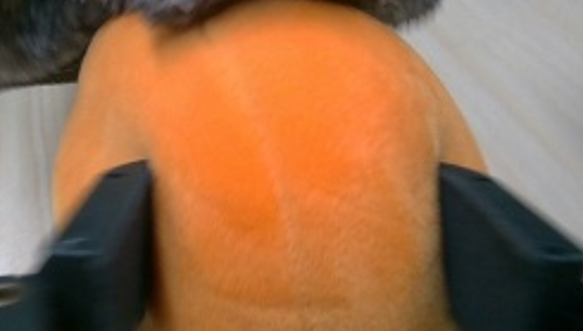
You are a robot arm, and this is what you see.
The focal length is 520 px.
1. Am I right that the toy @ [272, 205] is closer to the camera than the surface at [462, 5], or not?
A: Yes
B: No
A: Yes
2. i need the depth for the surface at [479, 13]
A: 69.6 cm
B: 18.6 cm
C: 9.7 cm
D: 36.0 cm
D: 36.0 cm
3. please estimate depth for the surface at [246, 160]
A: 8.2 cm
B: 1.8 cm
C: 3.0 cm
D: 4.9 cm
A: 8.2 cm
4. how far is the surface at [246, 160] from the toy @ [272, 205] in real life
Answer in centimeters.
0.8 cm.
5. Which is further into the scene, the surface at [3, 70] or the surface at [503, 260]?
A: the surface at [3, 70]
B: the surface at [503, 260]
A: the surface at [3, 70]
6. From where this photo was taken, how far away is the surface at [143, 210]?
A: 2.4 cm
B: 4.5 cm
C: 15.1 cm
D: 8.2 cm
D: 8.2 cm
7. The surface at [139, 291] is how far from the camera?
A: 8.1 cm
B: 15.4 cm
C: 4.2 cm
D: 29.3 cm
A: 8.1 cm
